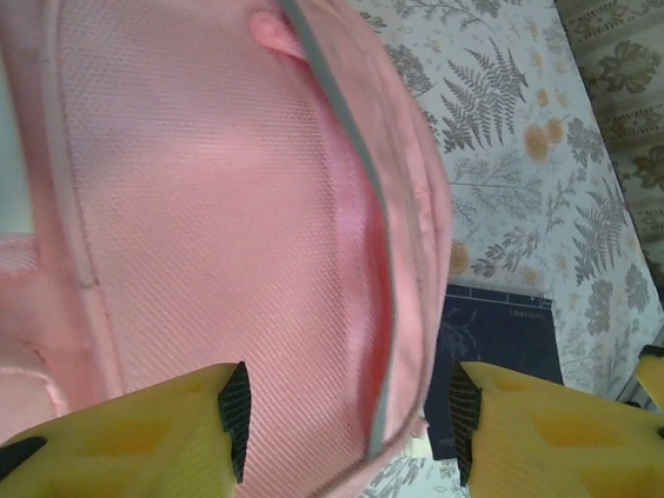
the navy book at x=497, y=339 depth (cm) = 39.6
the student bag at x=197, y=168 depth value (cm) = 17.3
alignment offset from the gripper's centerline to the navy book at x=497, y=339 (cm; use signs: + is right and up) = [+13.2, -19.7]
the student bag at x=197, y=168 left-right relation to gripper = left
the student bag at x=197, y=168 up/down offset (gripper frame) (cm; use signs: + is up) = +1.2
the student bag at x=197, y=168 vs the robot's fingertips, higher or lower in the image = higher
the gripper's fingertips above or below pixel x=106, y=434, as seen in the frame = above
